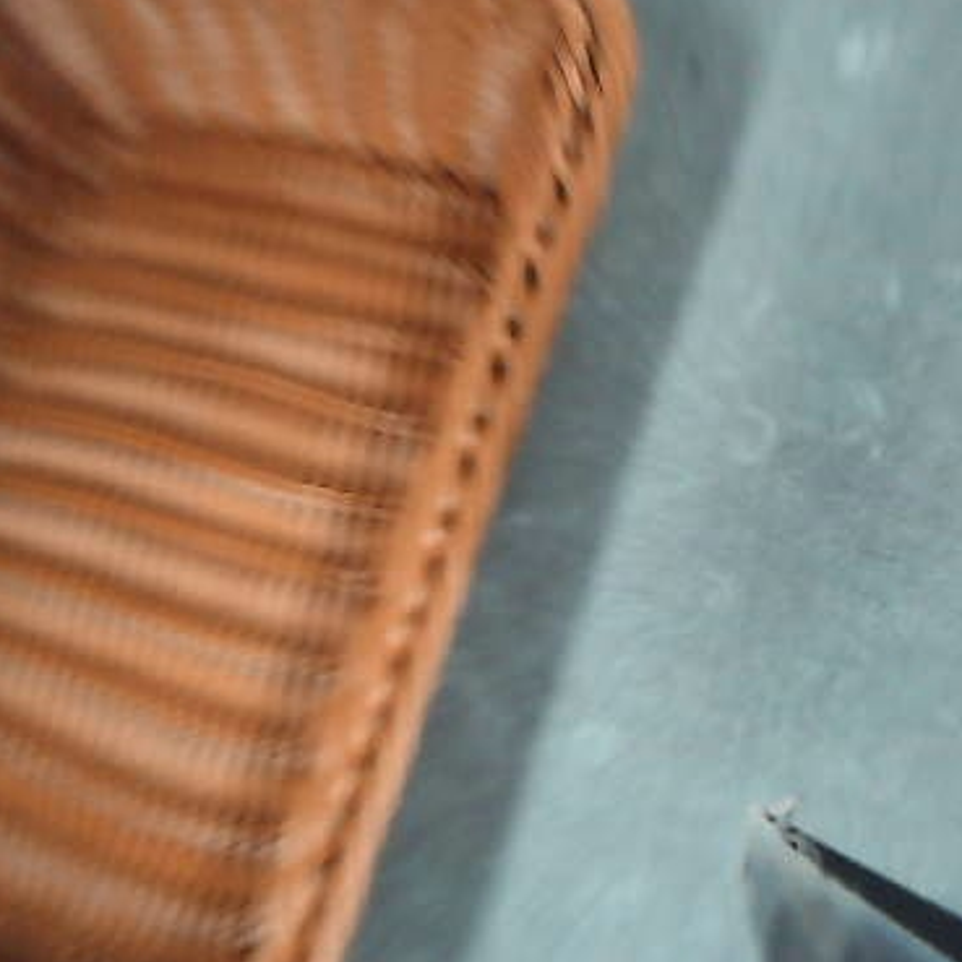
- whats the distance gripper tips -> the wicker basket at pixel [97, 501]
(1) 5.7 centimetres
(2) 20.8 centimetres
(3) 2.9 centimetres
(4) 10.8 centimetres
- (2) 20.8 centimetres
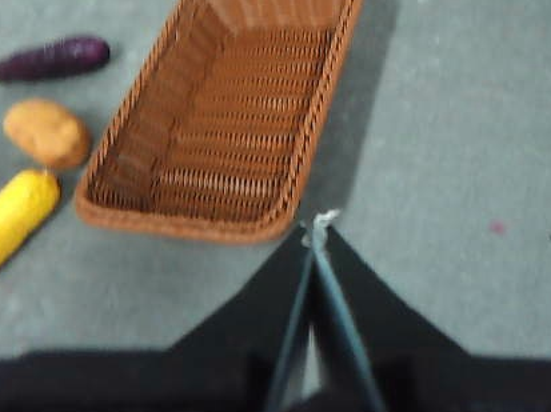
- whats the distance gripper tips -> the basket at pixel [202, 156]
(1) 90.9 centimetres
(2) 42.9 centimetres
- (2) 42.9 centimetres
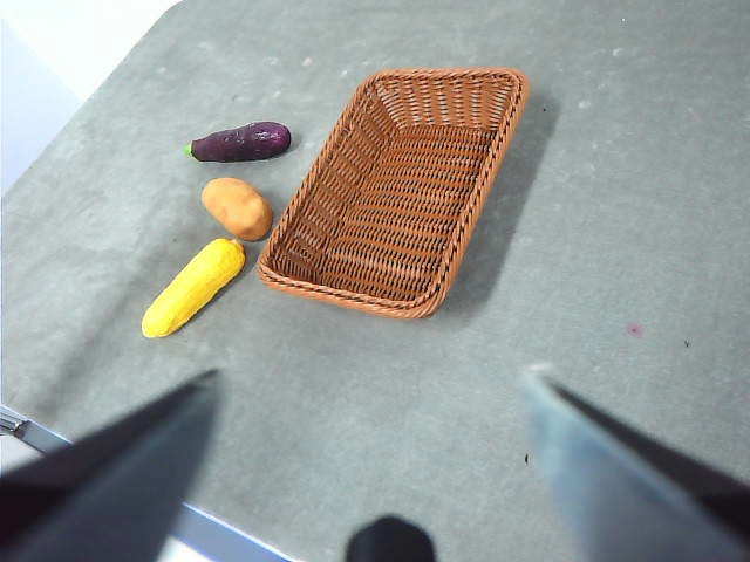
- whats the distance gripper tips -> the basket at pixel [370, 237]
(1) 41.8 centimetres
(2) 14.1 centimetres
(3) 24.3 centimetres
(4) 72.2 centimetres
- (1) 41.8 centimetres
